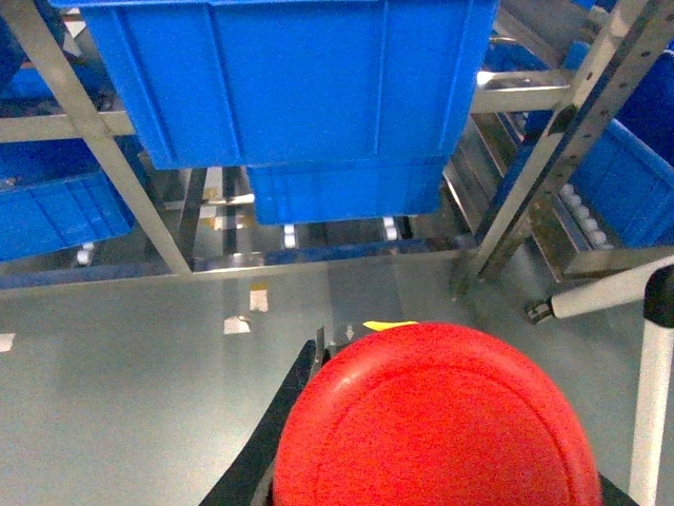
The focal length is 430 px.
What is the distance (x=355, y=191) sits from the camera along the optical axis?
89.6cm

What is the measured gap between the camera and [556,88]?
1.892 ft

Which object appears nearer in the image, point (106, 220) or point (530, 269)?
point (106, 220)

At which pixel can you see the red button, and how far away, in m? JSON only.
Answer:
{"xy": [437, 423], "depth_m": 0.061}

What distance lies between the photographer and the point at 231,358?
1.038m

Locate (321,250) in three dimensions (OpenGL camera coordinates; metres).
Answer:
(-0.051, 0.026, -0.901)

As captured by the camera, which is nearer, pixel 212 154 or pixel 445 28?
pixel 445 28

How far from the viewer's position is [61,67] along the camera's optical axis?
465mm

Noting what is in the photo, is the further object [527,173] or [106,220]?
[106,220]

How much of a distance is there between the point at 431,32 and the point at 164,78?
0.224 m

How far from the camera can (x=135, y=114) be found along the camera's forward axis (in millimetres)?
377

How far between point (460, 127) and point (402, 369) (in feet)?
1.313

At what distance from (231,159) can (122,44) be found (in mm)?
131

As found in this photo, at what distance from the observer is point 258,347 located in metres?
1.055

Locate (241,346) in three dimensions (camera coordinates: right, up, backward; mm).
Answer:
(-259, -209, -1056)

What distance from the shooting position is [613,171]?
81.3cm

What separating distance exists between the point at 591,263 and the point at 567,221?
0.311ft

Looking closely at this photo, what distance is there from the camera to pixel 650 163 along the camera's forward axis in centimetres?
72.9
